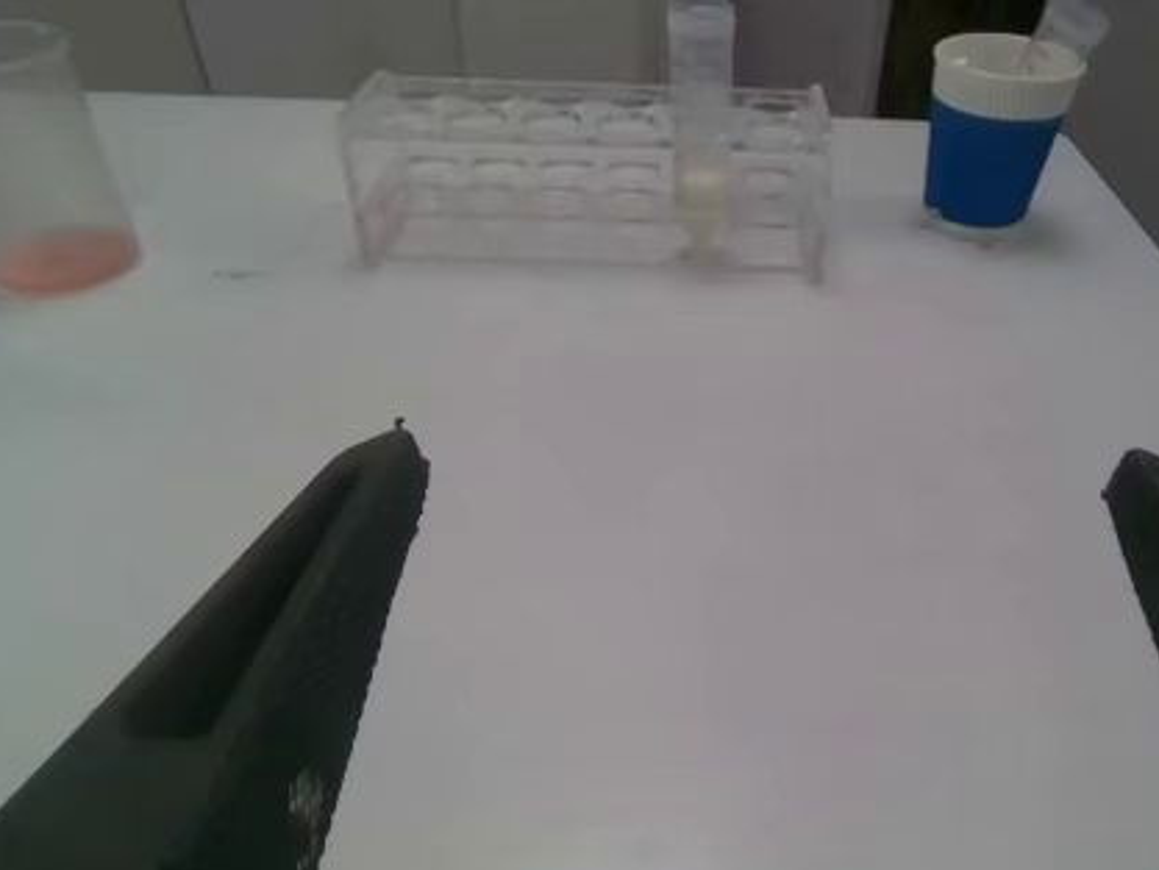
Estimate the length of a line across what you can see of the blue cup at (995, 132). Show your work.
Physical size: about 6.2 cm
Opposite edges: (932, 128), (1054, 136)
Apparent size = sqrt((1054 - 932)^2 + (136 - 128)^2) = 122 px
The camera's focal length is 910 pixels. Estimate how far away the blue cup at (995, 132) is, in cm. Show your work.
Distance = focal length * physical size / apparent size = 910 * 6.2 / 122 = 46.2 cm
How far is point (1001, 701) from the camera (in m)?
0.27
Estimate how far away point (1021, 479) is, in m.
0.35
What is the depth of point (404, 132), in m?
0.44
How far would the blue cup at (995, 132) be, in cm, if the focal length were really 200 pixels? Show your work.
Distance = focal length * physical size / apparent size = 200 * 6.2 / 122 = 10.2 cm
